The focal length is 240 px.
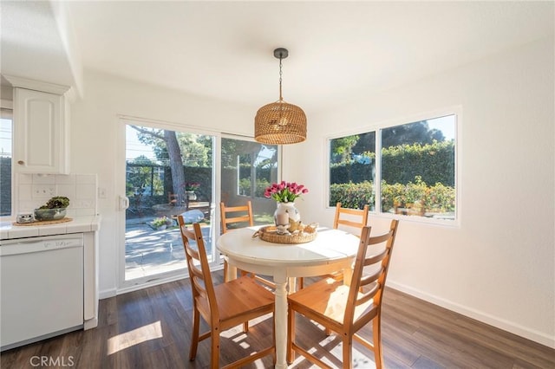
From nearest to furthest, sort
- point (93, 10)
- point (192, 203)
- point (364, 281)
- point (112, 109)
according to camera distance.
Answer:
point (364, 281) < point (93, 10) < point (112, 109) < point (192, 203)

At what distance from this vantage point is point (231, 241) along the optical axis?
1.84m

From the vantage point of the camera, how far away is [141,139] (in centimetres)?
279

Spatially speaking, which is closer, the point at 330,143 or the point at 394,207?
the point at 394,207

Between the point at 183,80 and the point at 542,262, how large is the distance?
3.69 m

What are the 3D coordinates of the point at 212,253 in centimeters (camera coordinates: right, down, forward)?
(-92, 98, 335)

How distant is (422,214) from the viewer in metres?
2.60

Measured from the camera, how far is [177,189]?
302cm

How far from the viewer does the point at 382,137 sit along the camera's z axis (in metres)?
2.96

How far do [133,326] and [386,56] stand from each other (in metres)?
3.26

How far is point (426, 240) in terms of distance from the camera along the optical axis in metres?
2.51

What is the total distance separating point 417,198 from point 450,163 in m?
0.49

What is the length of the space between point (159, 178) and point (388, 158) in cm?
283

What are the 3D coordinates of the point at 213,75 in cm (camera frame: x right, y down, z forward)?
(-69, -118, 254)

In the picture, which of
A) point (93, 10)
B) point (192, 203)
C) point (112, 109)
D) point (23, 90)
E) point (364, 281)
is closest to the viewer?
point (364, 281)

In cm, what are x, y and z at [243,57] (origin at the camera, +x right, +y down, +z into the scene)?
(-32, -117, 217)

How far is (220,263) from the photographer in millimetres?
3387

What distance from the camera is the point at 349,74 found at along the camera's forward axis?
249cm

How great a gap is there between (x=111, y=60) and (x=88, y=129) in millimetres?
759

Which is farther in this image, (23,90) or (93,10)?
(23,90)

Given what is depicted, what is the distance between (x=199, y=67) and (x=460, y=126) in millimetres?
2629

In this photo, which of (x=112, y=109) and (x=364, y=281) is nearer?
(x=364, y=281)

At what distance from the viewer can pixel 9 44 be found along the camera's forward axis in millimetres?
1483
